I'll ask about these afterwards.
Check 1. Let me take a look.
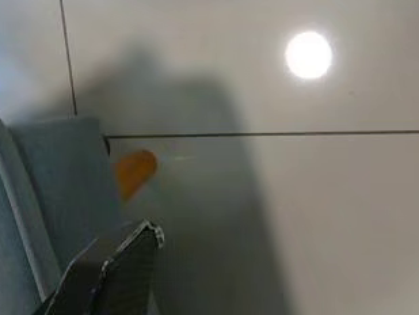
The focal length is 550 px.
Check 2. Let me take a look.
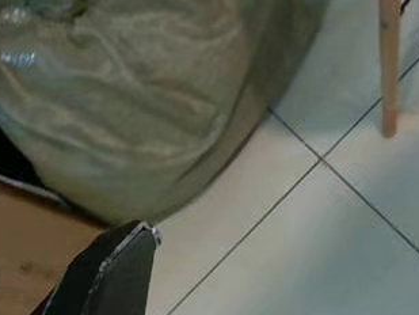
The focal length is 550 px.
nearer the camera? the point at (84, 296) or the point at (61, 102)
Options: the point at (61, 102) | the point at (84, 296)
the point at (84, 296)
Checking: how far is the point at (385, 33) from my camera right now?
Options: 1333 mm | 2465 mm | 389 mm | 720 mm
720 mm
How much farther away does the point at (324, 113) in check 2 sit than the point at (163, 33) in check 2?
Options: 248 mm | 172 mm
172 mm
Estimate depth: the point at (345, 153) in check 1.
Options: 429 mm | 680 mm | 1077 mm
680 mm
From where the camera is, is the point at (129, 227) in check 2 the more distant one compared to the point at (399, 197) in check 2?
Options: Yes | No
No
